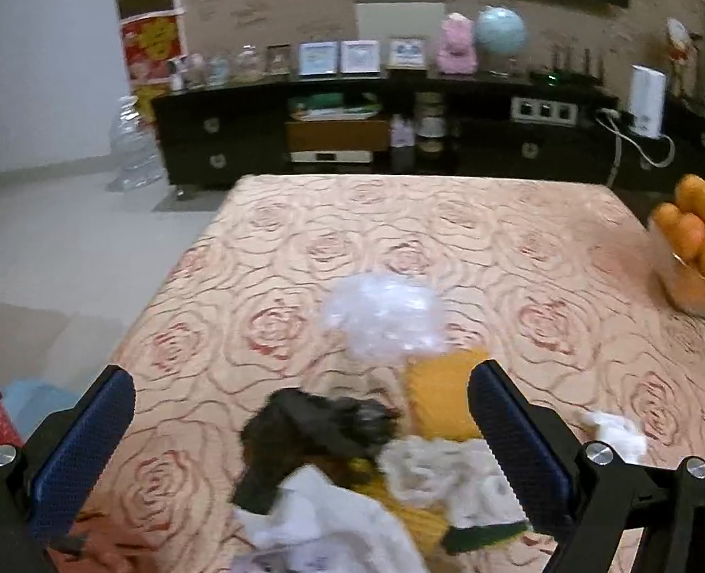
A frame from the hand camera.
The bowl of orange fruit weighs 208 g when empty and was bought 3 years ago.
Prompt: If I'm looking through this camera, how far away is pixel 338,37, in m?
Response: 1.498 m

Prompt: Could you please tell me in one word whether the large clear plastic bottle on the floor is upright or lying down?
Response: Upright

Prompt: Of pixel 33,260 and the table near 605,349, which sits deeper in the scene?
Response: pixel 33,260

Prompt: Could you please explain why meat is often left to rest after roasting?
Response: Resting lets the juices settle back through the meat, so it stays moist when carved.

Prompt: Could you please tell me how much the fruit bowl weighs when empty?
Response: It weighs 208 g.

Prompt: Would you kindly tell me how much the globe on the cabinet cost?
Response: Sorry, I can't tell its price.

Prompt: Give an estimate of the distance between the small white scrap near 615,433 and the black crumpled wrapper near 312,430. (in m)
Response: 0.216 m

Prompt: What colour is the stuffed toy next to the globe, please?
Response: It is pink.

